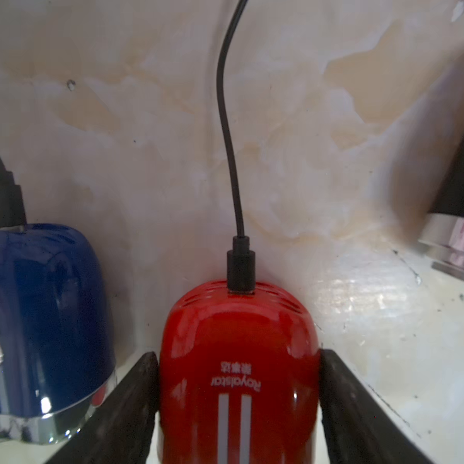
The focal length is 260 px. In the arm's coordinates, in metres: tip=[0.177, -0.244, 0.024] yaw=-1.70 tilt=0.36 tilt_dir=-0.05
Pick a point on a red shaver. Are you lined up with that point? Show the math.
Red shaver: pixel (238, 352)
Where the gripper would land: (234, 370)
Error right in the image ≈ 0.002 m
Error up in the image ≈ 0.016 m
Image right, in the arm's axes = (cos(yaw), sin(yaw)) = (cos(-1.70), sin(-1.70)) = (-0.129, -0.992)
Image up, in the arm's axes = (-sin(yaw), cos(yaw)) = (0.992, -0.129)
Move = error right * image right + error up * image up = 0.002 * (-0.129, -0.992) + 0.016 * (0.992, -0.129) = (0.016, -0.004) m
New position = tip + move = (0.177, -0.244) + (0.016, -0.004) = (0.193, -0.248) m
Distance to move = sqrt(0.016^2 + (-0.004)^2) = 0.016 m
Lined up (within 0.02 m)? 0.016 < 0.02, so yes
